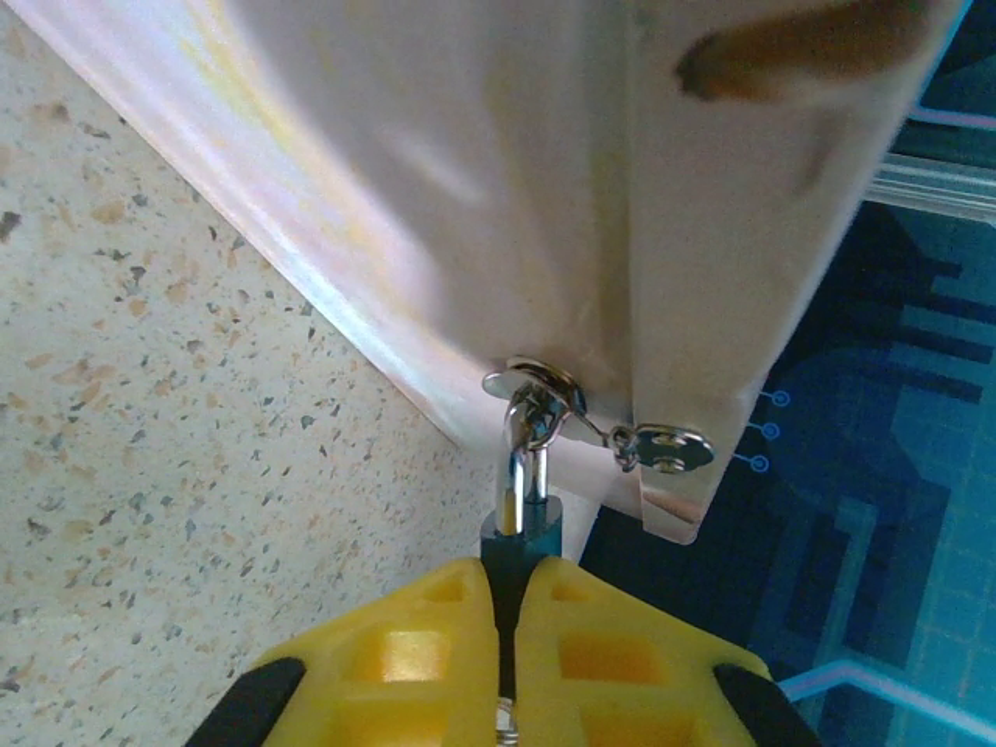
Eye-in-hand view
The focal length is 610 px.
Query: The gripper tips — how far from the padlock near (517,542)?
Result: 1.1 centimetres.
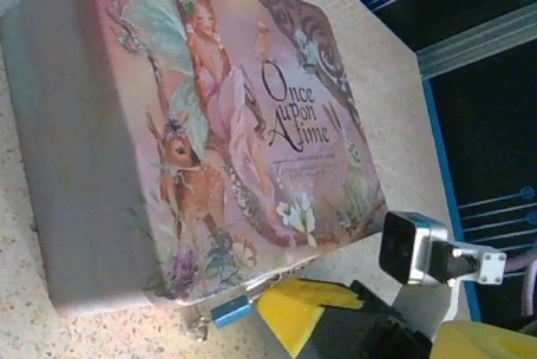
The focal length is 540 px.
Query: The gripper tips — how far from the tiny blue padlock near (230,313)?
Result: 25.9 centimetres.
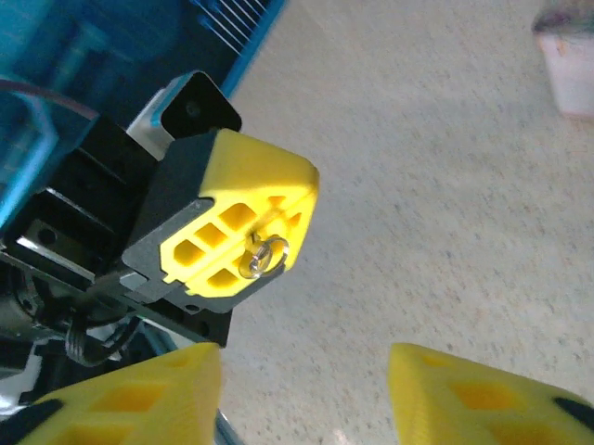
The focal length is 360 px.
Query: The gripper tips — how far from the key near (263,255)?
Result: 4.9 centimetres.
